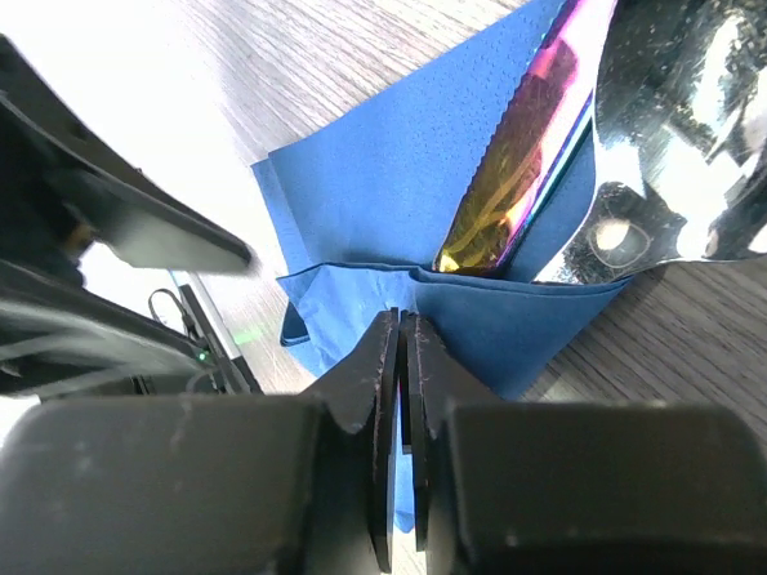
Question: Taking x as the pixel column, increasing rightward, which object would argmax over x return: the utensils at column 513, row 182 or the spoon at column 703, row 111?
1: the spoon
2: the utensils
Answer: 1

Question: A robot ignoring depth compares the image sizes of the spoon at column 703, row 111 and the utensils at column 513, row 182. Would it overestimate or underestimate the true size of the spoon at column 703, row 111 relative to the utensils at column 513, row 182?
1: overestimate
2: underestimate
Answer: 1

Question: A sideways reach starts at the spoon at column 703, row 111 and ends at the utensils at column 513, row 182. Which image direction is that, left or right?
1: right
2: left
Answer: 2

